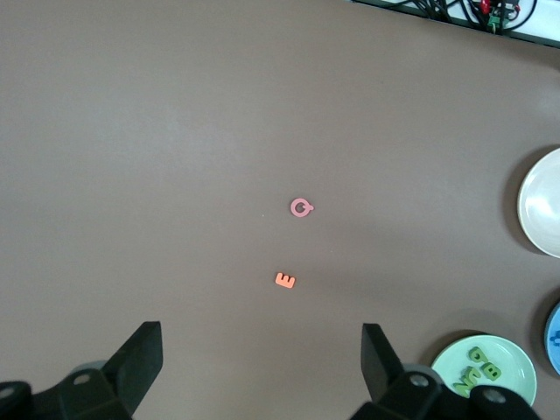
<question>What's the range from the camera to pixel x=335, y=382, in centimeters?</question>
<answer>62.8 cm.</answer>
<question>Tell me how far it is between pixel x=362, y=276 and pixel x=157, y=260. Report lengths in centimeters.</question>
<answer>36.9 cm.</answer>
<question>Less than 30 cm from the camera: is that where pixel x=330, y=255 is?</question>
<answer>Nope.</answer>
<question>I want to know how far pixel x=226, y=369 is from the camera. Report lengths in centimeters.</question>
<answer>62.4 cm.</answer>
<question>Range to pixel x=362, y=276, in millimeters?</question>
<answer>609 mm.</answer>
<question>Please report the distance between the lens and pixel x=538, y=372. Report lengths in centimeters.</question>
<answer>62.8 cm.</answer>
